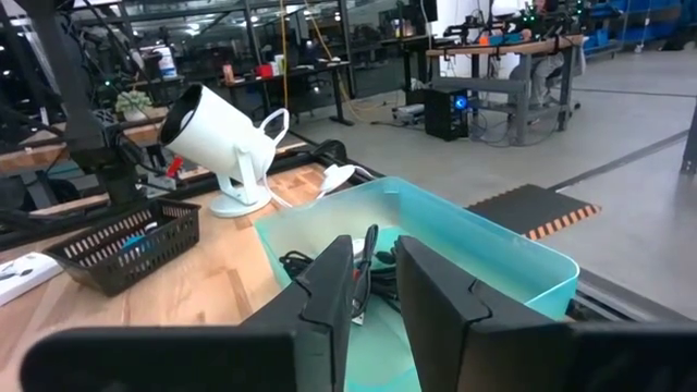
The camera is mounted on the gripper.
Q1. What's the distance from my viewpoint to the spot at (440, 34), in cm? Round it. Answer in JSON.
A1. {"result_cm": 371}

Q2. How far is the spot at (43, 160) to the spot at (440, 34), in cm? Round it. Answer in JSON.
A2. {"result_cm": 356}

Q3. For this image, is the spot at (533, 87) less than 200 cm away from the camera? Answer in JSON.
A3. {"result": false}

